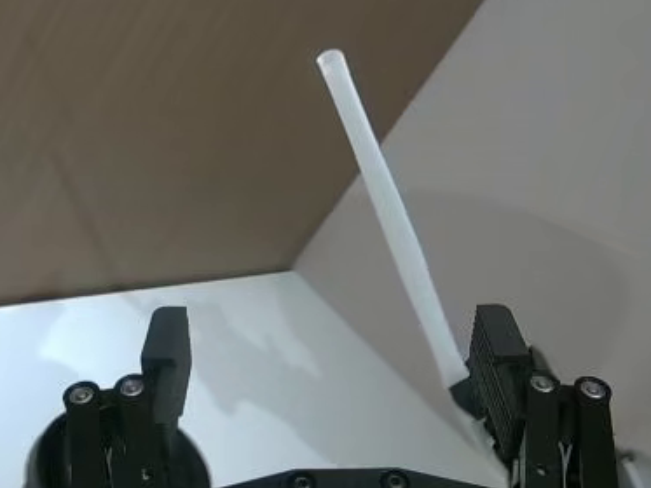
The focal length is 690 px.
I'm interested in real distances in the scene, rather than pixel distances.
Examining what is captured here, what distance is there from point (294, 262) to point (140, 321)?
0.305 metres

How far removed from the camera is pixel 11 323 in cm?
49.2

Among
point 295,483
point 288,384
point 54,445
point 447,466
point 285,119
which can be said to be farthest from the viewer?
point 447,466

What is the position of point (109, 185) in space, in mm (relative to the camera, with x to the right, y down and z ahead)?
(-160, -44, 502)

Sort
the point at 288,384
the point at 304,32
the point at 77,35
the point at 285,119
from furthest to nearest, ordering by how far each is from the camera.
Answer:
the point at 288,384
the point at 285,119
the point at 304,32
the point at 77,35

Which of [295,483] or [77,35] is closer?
[295,483]

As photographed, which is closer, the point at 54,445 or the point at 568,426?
the point at 568,426

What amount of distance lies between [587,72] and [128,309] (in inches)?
19.66

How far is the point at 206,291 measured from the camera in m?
0.703

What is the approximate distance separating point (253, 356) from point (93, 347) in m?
0.174

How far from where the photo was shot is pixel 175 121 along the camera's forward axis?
1.653 feet

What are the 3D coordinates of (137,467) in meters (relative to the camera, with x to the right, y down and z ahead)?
(-0.040, 0.047, 0.148)

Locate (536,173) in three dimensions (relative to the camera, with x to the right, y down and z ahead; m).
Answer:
(0.221, -0.075, 0.722)

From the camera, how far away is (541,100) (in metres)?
0.709

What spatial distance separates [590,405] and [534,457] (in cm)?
1.8

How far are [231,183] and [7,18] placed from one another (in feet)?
0.990

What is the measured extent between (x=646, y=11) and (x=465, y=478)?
1.633 ft

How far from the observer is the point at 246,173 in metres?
0.635

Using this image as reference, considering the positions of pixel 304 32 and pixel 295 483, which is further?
pixel 304 32

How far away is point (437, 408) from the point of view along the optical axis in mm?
801

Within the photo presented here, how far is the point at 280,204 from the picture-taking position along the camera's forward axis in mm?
729

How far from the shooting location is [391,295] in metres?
0.814

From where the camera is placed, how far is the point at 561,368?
73.5cm
